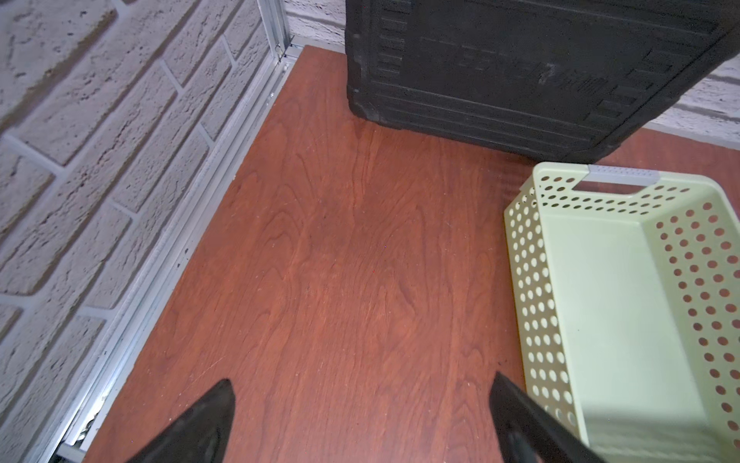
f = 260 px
the pale green bin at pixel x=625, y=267 lateral position vs fingertips = Right 344 mm.
